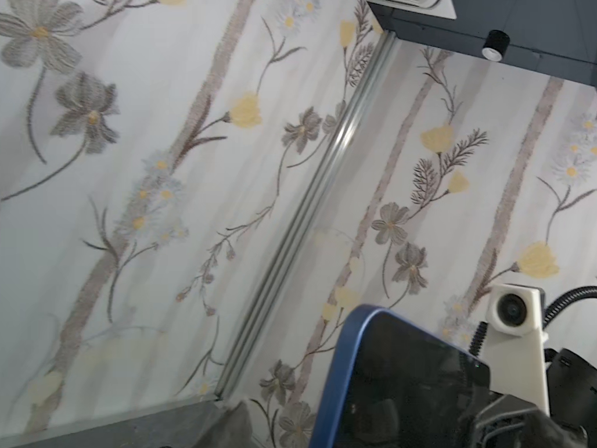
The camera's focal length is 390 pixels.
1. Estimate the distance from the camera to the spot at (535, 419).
80 mm
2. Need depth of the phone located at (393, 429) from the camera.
125 mm
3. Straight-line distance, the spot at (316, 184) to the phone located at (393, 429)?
904 mm
